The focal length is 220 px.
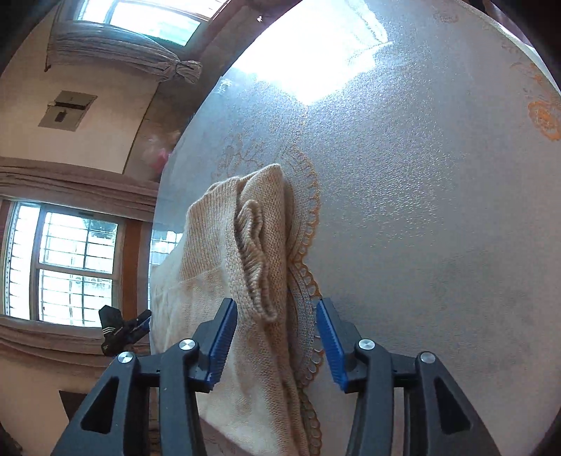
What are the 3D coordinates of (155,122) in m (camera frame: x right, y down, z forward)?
(-1.365, -1.368, 1.862)

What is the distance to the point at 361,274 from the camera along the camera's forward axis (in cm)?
11.9

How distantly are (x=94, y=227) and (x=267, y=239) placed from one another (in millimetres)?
2085

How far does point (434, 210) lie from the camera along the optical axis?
0.088 meters

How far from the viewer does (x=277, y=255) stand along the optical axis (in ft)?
0.504

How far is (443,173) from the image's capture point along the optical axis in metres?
0.083

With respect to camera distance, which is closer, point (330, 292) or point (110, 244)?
point (330, 292)

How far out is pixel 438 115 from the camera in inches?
3.14

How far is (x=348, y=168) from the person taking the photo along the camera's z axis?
0.440 feet

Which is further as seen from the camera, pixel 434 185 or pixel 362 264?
pixel 362 264

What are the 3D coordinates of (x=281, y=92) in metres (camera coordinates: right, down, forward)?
(0.006, -0.178, 0.207)

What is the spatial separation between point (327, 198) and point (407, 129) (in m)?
0.074

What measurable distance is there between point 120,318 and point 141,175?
1.801m

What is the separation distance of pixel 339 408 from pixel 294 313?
79 mm

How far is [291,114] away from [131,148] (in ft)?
7.364

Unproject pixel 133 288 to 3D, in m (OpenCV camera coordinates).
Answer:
(-1.154, 0.360, 1.442)

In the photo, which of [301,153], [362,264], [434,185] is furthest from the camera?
[301,153]

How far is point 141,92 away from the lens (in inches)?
68.79

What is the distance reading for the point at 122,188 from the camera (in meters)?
1.370

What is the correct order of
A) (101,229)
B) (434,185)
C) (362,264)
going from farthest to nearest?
(101,229), (362,264), (434,185)

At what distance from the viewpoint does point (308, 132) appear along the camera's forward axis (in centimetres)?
16.6

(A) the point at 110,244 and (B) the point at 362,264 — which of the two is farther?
(A) the point at 110,244

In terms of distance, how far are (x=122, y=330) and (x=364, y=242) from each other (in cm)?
50.2
